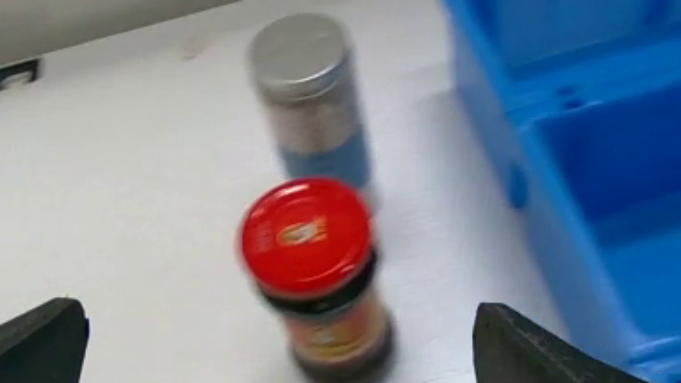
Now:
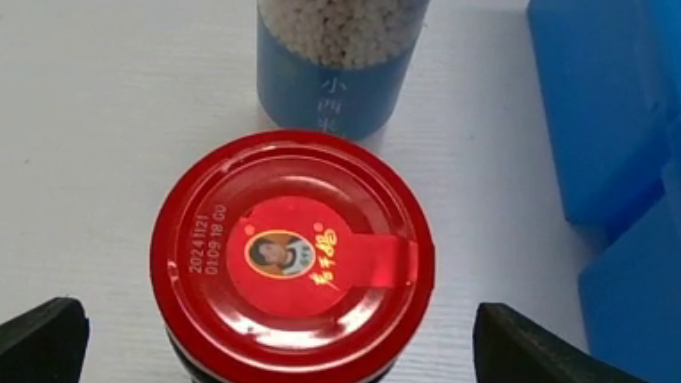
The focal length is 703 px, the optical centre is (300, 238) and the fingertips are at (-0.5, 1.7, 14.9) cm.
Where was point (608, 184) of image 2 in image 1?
[511, 174]
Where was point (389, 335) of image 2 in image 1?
[358, 251]
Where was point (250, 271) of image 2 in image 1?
[284, 244]
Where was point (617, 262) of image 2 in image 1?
[531, 224]
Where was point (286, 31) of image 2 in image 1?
[290, 140]
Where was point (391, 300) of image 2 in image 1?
[355, 237]
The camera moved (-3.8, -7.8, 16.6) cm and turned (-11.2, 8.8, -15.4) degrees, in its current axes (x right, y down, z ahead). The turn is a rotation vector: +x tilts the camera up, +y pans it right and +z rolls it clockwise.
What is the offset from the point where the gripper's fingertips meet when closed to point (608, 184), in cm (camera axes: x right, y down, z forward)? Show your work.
Match in image 1: (511, 174)
Lens distortion: small
Corrected for the turn = (511, 174) rotated by (11.2, -8.8, 15.4) degrees = (431, 82)
Parallax in x = 431 - 608 = -177 px
Pixels from centre = 431 - 300 = 131 px
Depth = (focal length * move right - pixels from centre * move ahead) / parallax = (703 * (-3.8) - 131 * 16.6) / (-177) = (-2671.4 - 2174.6) / (-177) = -4846 / (-177) = 27.4 cm
Right of the camera = (x - centre x) * depth / focal length = (608 - 300) * 27.4 / 703 = 12.0 cm
Down from the camera = (y - centre y) * depth / focal length = (184 - 238) * 27.4 / 703 = -2.1 cm
From the fingertips = (right, down, depth) - fingertips = (12.0, -2.1, 27.4) - (-0.5, 1.7, 14.9) = (12.5, -3.8, 12.5) cm
Between the fingers? no
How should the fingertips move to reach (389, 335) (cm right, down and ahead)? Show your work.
Match in image 1: (358, 251)
Lens distortion: small
Corrected for the turn = (358, 251) rotated by (11.2, -8.8, 15.4) degrees = (264, 114)
Parallax in y = 114 - 335 = -221 px
Pixels from centre = 114 - 238 = -124 px
Depth = (focal length * move down - pixels from centre * move ahead) / parallax = (703 * (-7.8) - (-124) * 16.6) / (-221) = (-5483.4 - (-2058.4)) / (-221) = -3425 / (-221) = 15.5 cm
Right of the camera = (x - centre x) * depth / focal length = (389 - 300) * 15.5 / 703 = 2.0 cm
Down from the camera = (y - centre y) * depth / focal length = (335 - 238) * 15.5 / 703 = 2.1 cm
From the fingertips = (right, down, depth) - fingertips = (2.0, 2.1, 15.5) - (-0.5, 1.7, 14.9) = (2.5, 0.4, 0.6) cm
Between the fingers? maybe
